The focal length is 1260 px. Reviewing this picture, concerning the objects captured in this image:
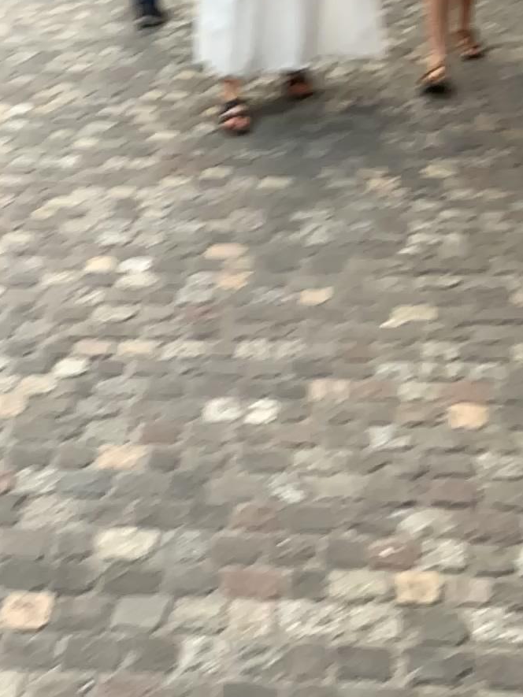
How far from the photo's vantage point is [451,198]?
12.7 ft

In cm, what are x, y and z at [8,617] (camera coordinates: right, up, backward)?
(-43, -46, -212)

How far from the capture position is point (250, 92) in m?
4.65

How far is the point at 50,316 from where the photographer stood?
10.4 feet

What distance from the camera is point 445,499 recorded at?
243 centimetres

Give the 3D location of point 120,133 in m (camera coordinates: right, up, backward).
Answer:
(-0.50, 0.77, -4.50)

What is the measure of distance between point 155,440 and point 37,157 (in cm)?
195

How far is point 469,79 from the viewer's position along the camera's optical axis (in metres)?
4.93

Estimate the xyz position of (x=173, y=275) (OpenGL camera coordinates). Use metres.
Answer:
(-0.24, 0.20, -3.38)

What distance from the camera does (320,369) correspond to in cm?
289

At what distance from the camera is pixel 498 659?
203 cm

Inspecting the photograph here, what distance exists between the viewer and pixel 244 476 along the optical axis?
2504 mm

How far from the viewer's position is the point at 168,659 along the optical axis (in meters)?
2.03
